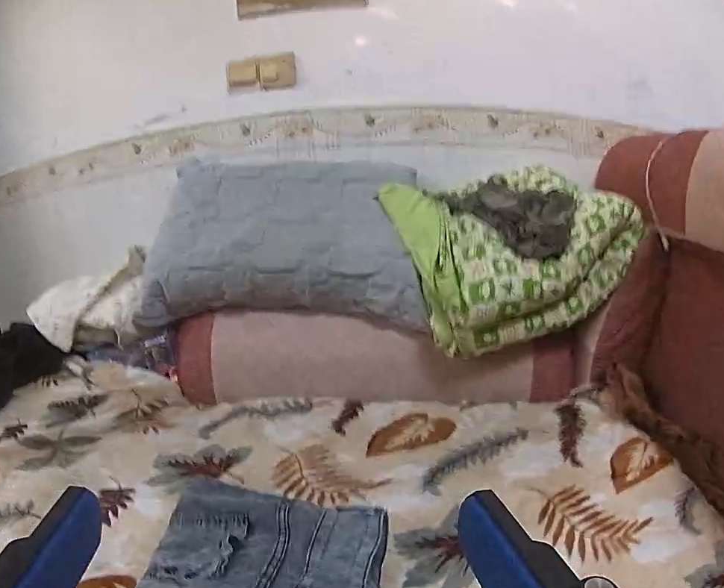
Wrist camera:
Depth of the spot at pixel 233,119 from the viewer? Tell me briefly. It's about 1.056 m away.
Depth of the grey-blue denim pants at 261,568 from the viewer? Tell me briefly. It's about 0.361 m away.
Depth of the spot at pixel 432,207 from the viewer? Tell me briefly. It's about 0.870 m away.
